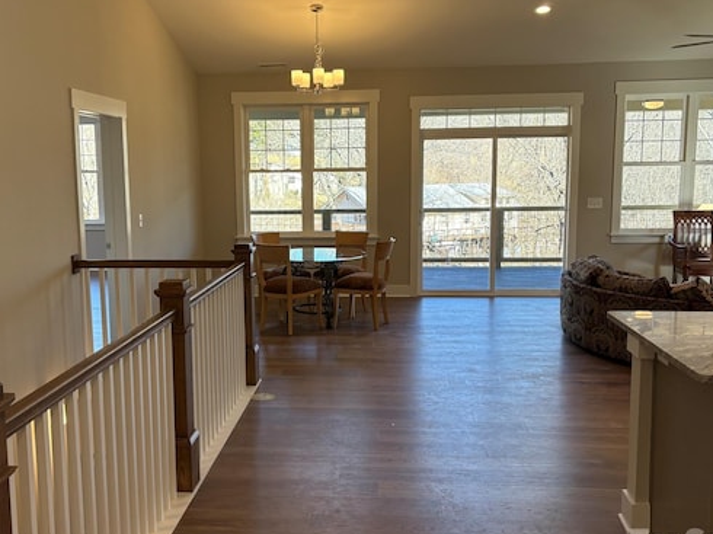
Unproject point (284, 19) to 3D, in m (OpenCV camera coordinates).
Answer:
(-0.71, -2.44, 6.07)

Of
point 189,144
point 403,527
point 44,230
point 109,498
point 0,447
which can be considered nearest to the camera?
point 0,447

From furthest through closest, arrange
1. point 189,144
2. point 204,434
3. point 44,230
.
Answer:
point 189,144
point 44,230
point 204,434

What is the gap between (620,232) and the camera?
7611 mm

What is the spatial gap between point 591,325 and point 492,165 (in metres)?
2.92

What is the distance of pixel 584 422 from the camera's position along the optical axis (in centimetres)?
375

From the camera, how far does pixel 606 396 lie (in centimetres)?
420

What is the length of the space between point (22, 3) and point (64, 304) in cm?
194

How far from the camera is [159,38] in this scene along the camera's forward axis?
6.05 meters

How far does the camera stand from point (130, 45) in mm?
5287

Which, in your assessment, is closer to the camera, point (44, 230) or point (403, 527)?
point (403, 527)

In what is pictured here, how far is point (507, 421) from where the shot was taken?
12.3ft

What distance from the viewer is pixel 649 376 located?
7.96 feet

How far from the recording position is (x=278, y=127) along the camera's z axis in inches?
301

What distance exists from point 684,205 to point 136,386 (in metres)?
7.18

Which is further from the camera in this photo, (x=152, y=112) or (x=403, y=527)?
(x=152, y=112)

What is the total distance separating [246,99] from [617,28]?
412cm

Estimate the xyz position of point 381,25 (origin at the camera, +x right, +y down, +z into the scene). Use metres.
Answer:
(0.25, -2.44, 6.29)

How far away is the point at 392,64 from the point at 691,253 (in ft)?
13.2

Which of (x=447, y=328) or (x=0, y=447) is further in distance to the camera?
(x=447, y=328)

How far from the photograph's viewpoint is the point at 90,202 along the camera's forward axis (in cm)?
805

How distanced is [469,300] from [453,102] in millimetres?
2360

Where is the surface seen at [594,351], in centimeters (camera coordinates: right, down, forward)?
(191, 68, 514)
